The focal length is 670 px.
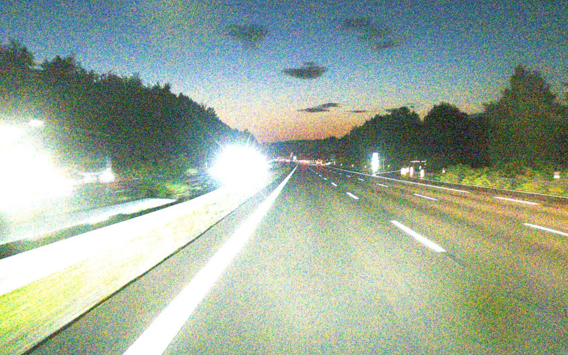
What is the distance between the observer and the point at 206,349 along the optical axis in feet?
18.8

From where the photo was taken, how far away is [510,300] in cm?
768

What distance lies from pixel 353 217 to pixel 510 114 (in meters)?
41.0

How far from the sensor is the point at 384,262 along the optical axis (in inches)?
428

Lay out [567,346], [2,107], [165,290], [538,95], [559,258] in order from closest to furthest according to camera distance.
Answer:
[567,346] < [165,290] < [559,258] < [538,95] < [2,107]

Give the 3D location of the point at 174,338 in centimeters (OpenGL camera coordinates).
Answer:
(-98, -138, -604)

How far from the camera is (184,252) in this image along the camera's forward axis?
11.8 meters

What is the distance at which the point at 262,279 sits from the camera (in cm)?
916

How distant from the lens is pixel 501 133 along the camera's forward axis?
60.4 metres

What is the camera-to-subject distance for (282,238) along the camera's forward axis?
14.2m

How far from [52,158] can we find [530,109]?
39053 mm

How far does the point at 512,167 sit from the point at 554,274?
158ft

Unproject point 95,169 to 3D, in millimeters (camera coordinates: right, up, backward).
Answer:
(-13405, 555, -48108)

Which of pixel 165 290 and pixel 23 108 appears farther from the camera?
pixel 23 108

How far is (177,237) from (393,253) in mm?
4903

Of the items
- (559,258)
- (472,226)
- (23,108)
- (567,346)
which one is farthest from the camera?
(23,108)

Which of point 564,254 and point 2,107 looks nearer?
point 564,254

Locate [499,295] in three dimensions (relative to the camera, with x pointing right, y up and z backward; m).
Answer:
(2.67, -1.39, -8.16)

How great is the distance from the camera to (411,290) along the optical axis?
831cm

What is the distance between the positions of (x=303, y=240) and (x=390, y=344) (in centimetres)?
790

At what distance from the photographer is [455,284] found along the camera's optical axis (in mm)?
8785

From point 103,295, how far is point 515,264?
251 inches

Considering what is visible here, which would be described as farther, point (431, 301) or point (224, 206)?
point (224, 206)
